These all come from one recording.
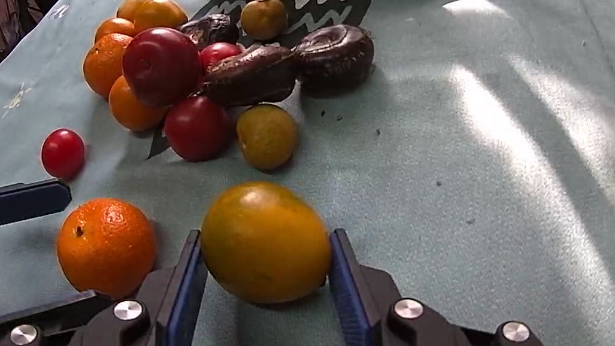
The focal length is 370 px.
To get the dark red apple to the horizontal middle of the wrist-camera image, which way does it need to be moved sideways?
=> right
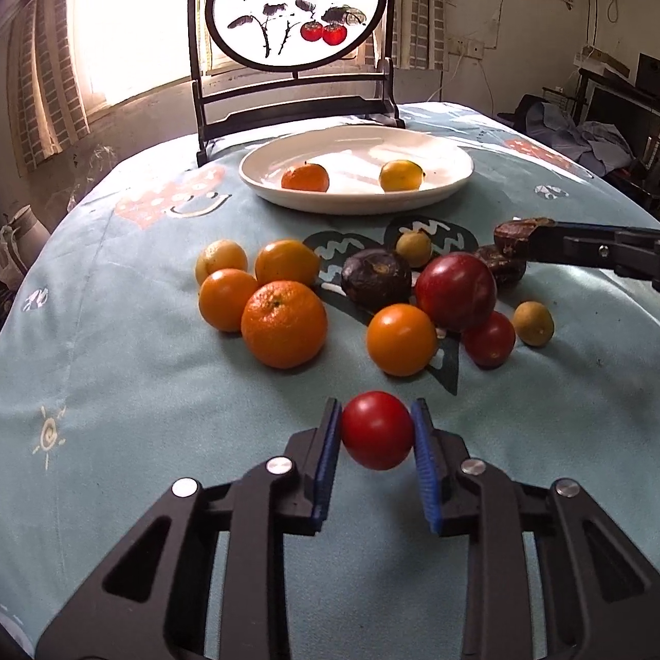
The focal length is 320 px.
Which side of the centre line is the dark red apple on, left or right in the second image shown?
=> right
